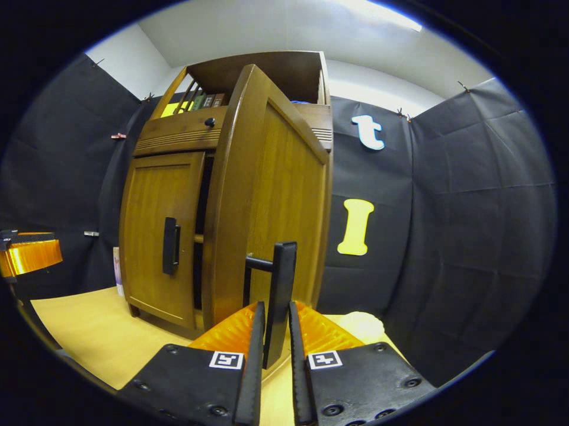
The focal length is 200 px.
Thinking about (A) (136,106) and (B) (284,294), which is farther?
(A) (136,106)

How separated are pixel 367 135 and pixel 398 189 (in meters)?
0.413

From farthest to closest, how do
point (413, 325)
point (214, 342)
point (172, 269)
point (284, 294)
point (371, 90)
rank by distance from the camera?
point (371, 90) > point (413, 325) > point (172, 269) > point (284, 294) > point (214, 342)

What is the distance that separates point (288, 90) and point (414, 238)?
1.145m

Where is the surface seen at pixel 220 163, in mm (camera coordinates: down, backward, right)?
(-41, -126, -45)

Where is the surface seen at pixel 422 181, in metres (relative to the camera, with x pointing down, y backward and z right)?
(-0.217, -0.919, 0.834)

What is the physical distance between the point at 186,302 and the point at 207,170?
0.375 metres

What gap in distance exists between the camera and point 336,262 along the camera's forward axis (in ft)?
3.196

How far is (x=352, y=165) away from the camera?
993mm

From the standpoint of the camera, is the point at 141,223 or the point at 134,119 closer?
the point at 141,223

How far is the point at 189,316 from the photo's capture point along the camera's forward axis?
37.3 cm

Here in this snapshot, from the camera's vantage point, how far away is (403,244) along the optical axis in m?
0.969

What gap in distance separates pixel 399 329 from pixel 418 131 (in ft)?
4.739

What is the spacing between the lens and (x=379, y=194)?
0.988 meters

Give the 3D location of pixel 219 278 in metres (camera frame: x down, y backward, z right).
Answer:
(0.052, -0.121, -0.045)

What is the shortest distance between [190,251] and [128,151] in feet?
3.379

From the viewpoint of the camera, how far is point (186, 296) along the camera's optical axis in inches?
14.79

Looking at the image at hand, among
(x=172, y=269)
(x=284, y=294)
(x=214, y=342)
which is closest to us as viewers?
(x=214, y=342)

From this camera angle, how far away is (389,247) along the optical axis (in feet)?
3.192

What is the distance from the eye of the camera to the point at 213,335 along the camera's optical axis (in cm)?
7.7

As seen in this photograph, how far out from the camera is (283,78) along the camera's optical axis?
2.243 ft

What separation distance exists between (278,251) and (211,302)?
0.066 metres

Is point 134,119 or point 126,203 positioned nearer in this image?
point 126,203
